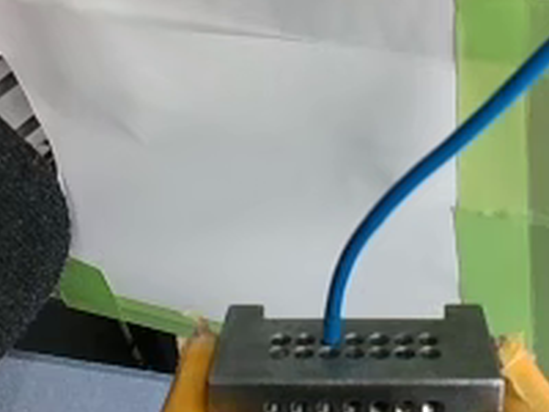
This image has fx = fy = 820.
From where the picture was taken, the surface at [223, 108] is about 369 millimeters away.
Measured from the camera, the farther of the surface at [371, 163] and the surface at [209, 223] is the surface at [209, 223].
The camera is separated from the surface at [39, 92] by 455 millimeters.
